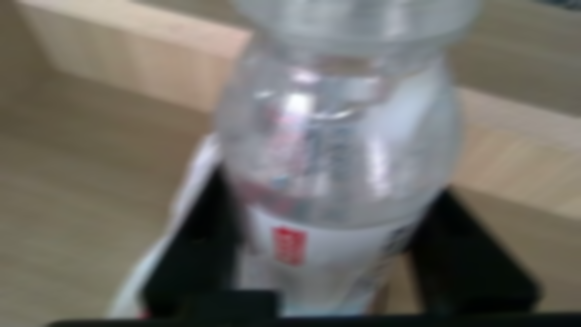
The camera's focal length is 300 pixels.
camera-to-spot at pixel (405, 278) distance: 345 mm
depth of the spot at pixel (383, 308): 326 mm
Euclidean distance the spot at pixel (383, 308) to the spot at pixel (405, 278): 45 mm
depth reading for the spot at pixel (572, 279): 362 mm
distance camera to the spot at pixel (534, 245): 383 mm
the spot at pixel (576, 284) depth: 359 mm
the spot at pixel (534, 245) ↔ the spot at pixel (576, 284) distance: 56 mm
